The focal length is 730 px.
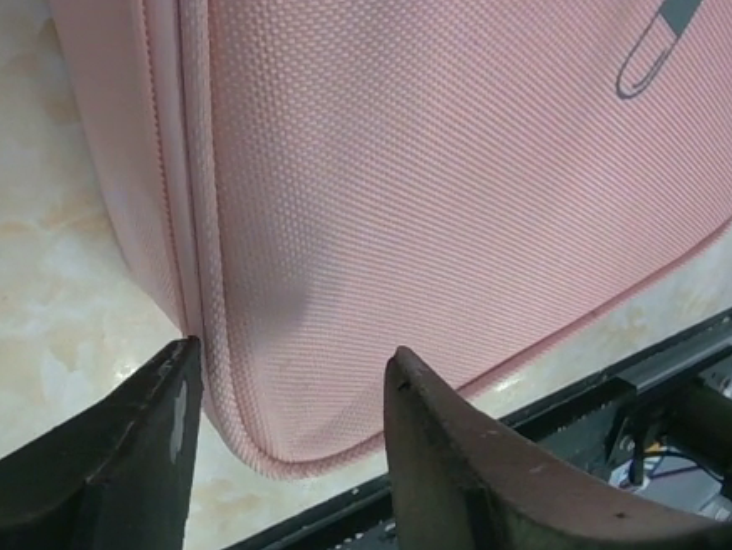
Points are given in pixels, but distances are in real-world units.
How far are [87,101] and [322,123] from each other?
8.0 cm

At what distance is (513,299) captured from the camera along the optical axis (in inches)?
8.32

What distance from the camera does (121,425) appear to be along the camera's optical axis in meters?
0.10

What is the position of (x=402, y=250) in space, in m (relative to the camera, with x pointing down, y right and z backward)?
(-0.006, 0.008, -0.166)

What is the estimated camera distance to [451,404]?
110 millimetres

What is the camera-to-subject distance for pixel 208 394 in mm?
155

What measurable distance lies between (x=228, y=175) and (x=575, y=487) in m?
0.08

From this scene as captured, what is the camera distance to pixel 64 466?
80 mm

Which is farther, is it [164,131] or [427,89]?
[427,89]

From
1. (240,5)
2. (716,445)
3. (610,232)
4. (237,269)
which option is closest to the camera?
(240,5)

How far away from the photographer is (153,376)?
0.389 feet

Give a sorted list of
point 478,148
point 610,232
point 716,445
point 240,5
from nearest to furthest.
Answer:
point 240,5
point 478,148
point 610,232
point 716,445

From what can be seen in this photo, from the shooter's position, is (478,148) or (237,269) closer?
(237,269)

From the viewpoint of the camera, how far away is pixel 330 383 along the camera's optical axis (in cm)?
17.3

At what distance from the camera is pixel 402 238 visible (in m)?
0.16

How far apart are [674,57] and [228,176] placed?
0.14 metres

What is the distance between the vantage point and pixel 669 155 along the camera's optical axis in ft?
0.76

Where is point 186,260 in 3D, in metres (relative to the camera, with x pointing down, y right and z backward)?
(-0.003, -0.035, -0.136)

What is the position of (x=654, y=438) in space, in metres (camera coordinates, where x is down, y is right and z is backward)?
(0.141, 0.246, -0.655)

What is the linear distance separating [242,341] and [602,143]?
11.4cm

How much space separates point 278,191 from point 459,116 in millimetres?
46

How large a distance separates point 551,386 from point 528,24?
39.4cm

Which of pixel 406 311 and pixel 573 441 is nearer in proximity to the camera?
pixel 406 311
